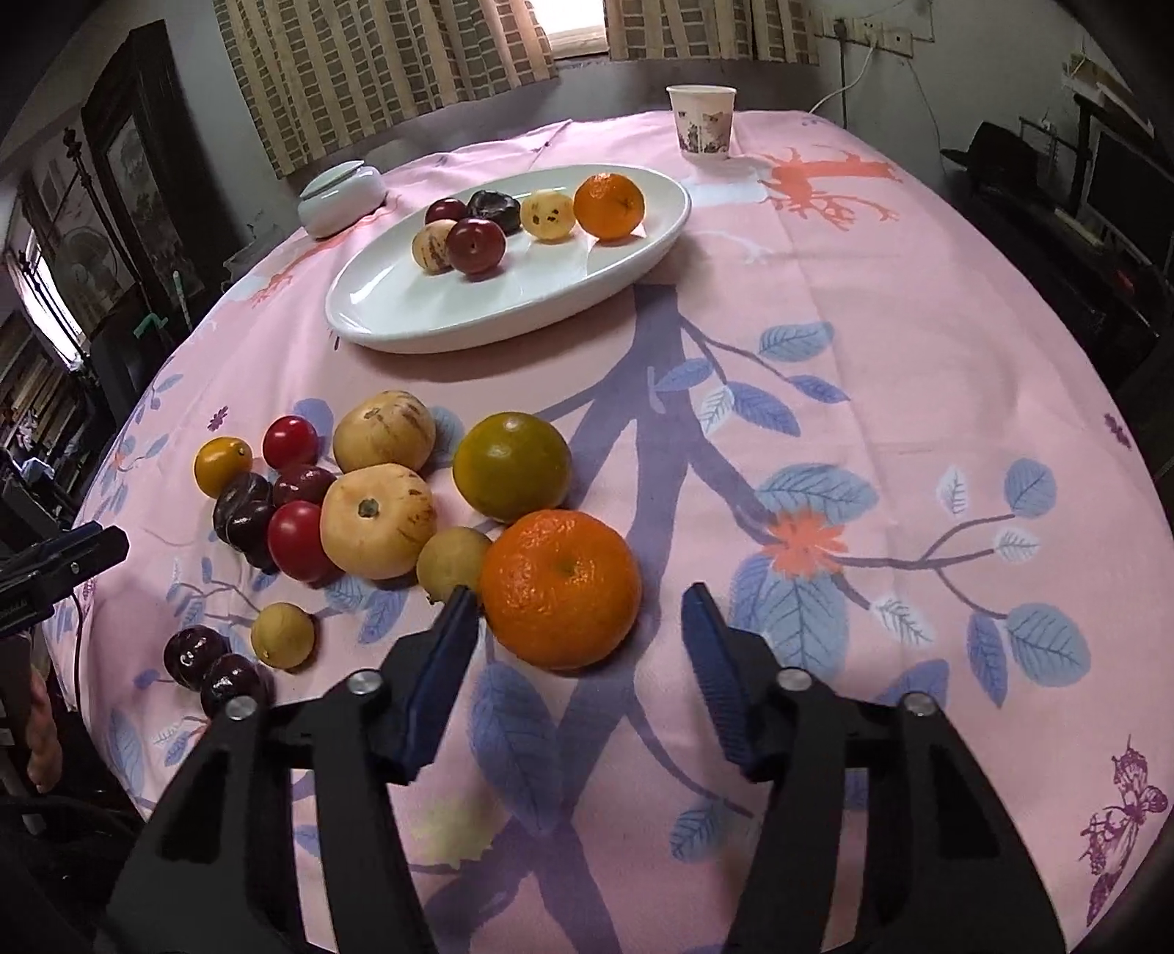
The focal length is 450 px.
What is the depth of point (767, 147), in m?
0.368
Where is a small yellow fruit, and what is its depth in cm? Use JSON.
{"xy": [283, 634], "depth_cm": 13.2}
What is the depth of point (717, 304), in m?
0.215
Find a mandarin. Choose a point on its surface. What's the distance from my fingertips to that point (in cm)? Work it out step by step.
Where the fingertips would meet: at (585, 603), depth ≈ 12.9 cm
Mandarin: at (560, 577), depth ≈ 11.3 cm
Forward = object depth - fingertip depth = 11.3 - 12.9 = -1.6 cm
Right of the fingertips ≈ -0.7 cm
Down from the fingertips ≈ -1.1 cm
Distance = √(forward² + right² + down²) = √((-1.6)² + (-0.7)² + (-1.1)²) = 2.1 cm
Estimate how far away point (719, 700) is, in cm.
8.3
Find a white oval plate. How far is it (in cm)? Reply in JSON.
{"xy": [381, 303], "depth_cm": 28.0}
